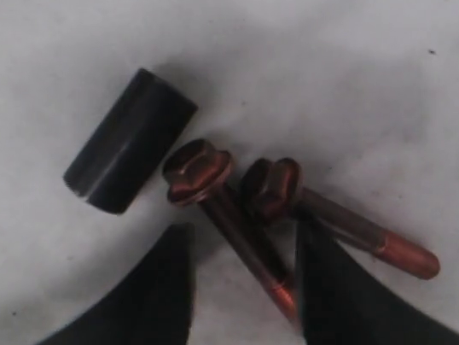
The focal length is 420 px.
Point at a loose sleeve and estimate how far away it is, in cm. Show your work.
Location: (129, 152)
Edges: (88, 202), (171, 86)
Apparent size = √((171 − 88)² + (202 − 86)²) = 143 px
Real size ≈ 3.3 cm
Depth = focal length × real size ÷ apparent size = 420 × 3.3 ÷ 143 = 9.7 cm
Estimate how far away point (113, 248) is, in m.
0.120
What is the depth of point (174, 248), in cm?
9.8
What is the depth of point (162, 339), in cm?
7.8
